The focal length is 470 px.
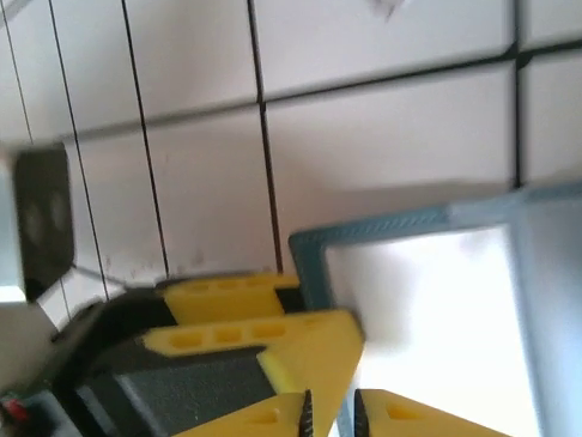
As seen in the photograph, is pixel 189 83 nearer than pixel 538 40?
No

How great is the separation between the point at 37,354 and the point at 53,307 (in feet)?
1.155

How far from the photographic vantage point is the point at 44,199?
142 millimetres

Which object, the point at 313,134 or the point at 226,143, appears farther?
the point at 226,143

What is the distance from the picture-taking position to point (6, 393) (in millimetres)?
128

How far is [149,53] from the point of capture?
0.243 meters

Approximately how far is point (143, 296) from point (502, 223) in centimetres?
12.3

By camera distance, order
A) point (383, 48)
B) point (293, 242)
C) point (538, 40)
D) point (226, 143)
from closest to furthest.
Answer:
point (538, 40), point (383, 48), point (293, 242), point (226, 143)

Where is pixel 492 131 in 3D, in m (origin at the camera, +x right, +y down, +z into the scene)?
(0.053, -0.023, 0.122)

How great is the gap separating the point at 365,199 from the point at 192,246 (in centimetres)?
12.0

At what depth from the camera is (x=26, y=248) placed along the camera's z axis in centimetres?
12.9

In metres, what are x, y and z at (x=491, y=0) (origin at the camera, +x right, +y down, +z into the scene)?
(0.050, -0.054, 0.117)

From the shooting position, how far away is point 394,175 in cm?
14.8

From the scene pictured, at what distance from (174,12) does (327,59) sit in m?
0.097

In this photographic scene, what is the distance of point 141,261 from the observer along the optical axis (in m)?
0.298

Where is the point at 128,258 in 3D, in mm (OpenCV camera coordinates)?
(-104, 26, 310)

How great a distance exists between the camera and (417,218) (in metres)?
0.139

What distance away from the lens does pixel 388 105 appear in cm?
14.5

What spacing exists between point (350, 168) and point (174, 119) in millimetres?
113

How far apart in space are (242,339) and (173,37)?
6.07 inches

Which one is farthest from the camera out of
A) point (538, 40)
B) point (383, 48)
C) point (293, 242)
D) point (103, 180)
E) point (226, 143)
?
point (103, 180)

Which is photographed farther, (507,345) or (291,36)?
(291,36)

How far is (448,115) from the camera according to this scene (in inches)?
5.15
